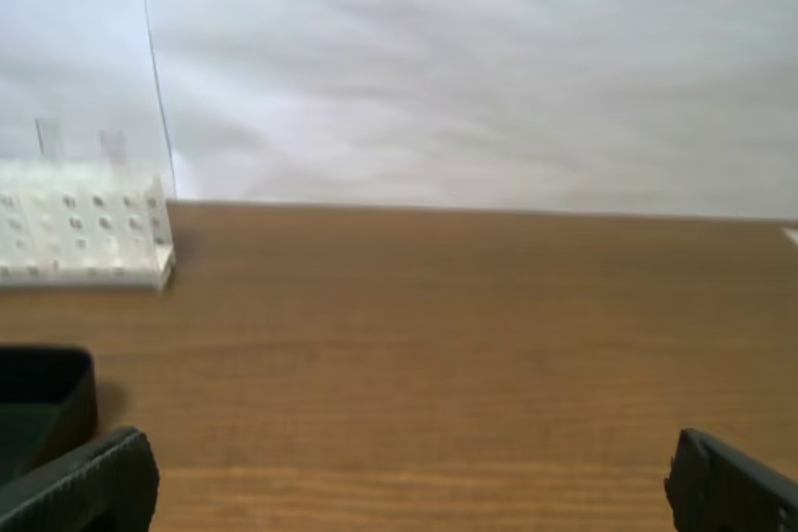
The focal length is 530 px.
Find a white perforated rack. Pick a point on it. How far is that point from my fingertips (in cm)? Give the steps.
Where the fingertips would meet: pixel (415, 455), depth ≈ 9.8 cm
White perforated rack: pixel (13, 222), depth ≈ 40.5 cm
Forward = object depth - fingertip depth = 40.5 - 9.8 = 30.7 cm
Right of the fingertips ≈ -30.8 cm
Down from the fingertips ≈ -8.8 cm
Distance = √(forward² + right² + down²) = √(30.7² + (-30.8)² + (-8.8)²) = 44.4 cm
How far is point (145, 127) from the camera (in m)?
0.561
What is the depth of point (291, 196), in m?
0.615
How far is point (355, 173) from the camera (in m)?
0.605
